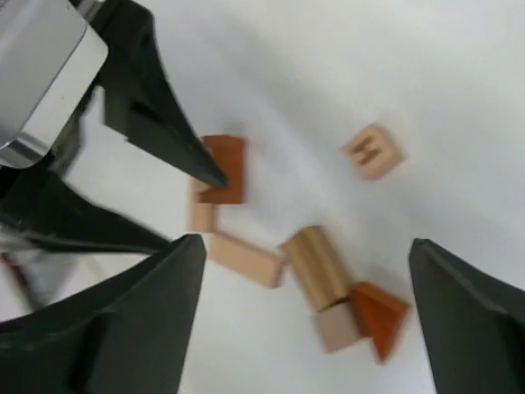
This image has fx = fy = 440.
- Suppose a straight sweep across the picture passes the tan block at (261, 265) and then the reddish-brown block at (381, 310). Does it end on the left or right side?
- Right
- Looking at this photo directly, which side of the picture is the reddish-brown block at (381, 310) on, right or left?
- Right
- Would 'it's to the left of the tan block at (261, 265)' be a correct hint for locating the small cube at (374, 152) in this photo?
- No
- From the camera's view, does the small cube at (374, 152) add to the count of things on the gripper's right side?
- Yes
